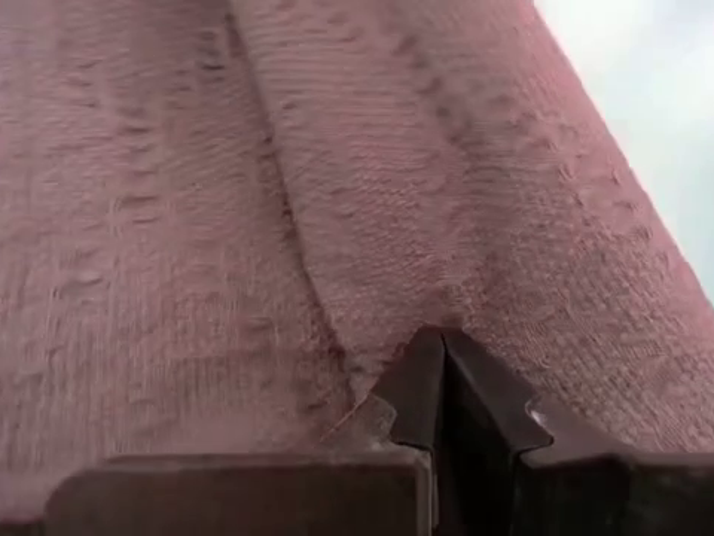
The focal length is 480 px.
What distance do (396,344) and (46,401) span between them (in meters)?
0.075

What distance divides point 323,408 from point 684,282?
3.38 inches

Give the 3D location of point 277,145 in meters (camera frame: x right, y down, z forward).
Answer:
(-0.019, -0.030, 0.121)

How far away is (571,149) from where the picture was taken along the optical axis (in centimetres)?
11.5

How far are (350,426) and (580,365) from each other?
58 mm

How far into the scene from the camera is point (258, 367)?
0.346 ft

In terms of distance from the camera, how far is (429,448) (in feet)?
0.194

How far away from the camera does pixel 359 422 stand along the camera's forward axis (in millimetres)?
66

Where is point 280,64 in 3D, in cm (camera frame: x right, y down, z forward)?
(-1.9, -5.2, 12.5)

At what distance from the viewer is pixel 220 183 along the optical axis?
0.120 m

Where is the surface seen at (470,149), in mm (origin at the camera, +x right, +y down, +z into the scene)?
(28, -29, 115)

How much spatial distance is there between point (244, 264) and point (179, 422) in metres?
0.036

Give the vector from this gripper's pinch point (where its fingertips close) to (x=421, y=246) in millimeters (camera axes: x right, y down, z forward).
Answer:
(-4, -25, 0)

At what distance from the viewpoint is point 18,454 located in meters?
0.104

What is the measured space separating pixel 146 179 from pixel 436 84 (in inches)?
2.95

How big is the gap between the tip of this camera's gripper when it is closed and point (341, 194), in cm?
4.4

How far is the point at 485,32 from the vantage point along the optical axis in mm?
125

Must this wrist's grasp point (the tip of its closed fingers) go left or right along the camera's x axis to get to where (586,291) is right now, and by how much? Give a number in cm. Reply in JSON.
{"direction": "right", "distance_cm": 3.0}

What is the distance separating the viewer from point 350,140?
118 millimetres

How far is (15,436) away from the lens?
10.4 centimetres

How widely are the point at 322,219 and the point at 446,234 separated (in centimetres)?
2.9
